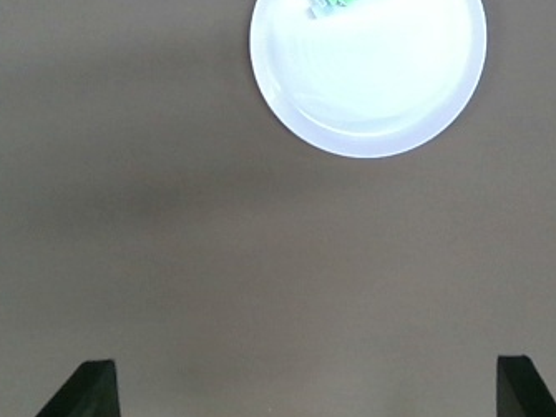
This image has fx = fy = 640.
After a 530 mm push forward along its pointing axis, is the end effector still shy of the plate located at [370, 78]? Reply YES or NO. NO
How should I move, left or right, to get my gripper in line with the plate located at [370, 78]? right
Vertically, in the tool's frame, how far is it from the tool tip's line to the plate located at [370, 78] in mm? up by 64 mm
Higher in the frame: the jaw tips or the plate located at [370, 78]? the plate located at [370, 78]
